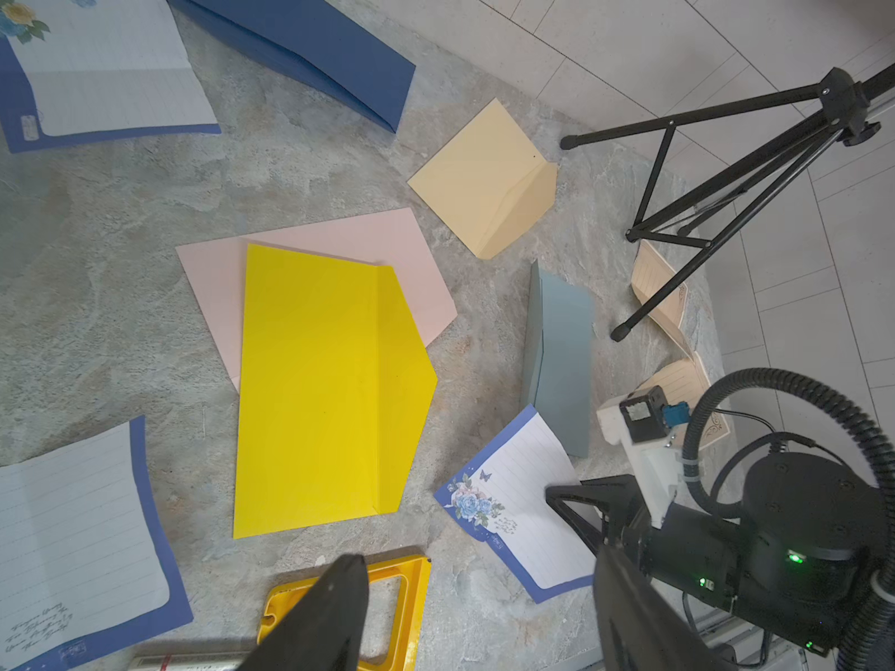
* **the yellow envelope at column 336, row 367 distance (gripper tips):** 28cm
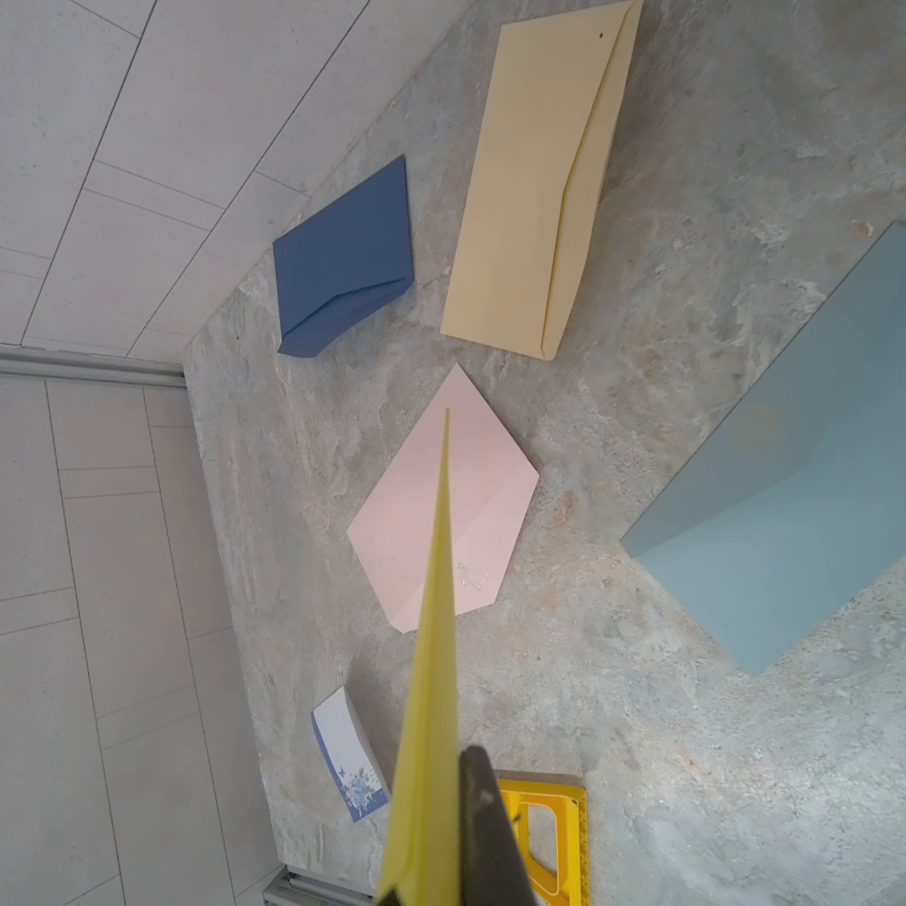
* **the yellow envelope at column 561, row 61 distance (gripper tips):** 45cm
